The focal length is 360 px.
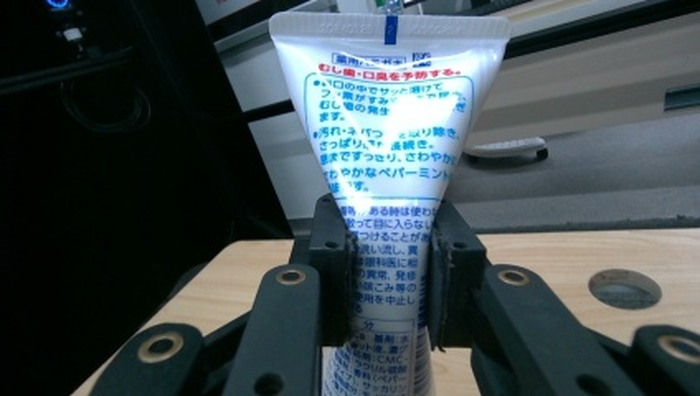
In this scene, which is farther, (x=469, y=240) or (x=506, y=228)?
(x=506, y=228)

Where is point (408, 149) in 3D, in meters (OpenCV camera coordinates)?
(0.015, -0.012, 0.089)

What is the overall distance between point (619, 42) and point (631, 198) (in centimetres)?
58.0

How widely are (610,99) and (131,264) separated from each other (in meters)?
1.64

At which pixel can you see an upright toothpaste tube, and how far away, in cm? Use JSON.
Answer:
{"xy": [388, 124], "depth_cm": 9.0}

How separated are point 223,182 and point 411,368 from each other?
1469 mm

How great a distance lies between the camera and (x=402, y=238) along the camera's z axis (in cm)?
8.8

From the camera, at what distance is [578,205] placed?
4.397ft

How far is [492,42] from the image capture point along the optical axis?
94 mm

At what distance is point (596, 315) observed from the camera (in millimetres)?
289

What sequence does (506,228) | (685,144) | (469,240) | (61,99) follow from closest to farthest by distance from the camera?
1. (469,240)
2. (61,99)
3. (506,228)
4. (685,144)

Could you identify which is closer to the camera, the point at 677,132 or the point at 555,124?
the point at 555,124

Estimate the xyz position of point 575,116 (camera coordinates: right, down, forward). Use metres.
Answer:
(0.734, -0.268, 1.151)

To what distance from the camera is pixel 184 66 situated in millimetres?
1341

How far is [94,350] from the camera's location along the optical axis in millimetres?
1083

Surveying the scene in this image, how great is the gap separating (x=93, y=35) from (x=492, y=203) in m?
1.58

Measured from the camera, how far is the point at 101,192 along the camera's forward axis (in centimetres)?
115.0

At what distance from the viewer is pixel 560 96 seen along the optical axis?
113.3 centimetres
